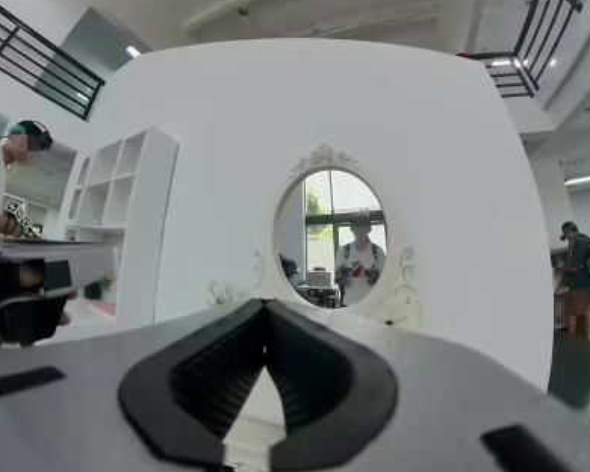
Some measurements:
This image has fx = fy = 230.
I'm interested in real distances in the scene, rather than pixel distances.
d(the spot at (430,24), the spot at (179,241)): 243.5in
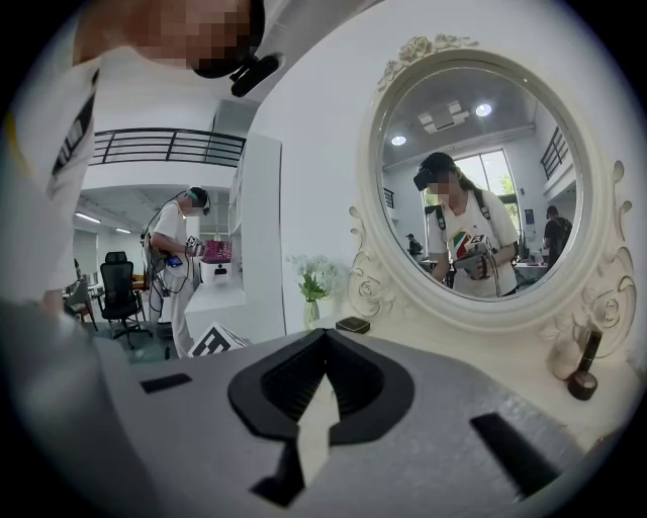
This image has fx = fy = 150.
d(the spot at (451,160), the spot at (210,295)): 56.5in
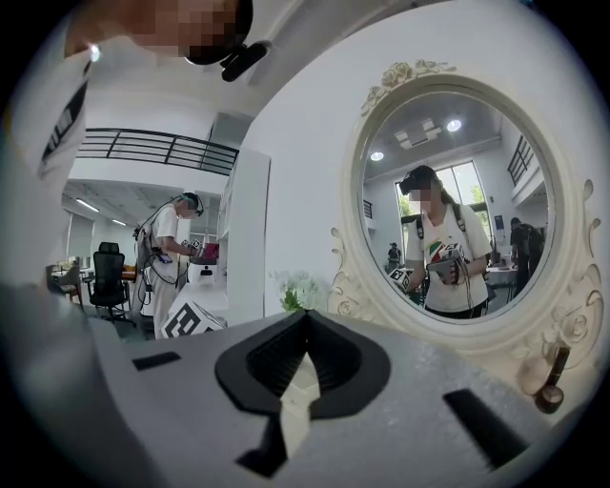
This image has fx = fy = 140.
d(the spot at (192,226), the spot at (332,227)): 134.4in
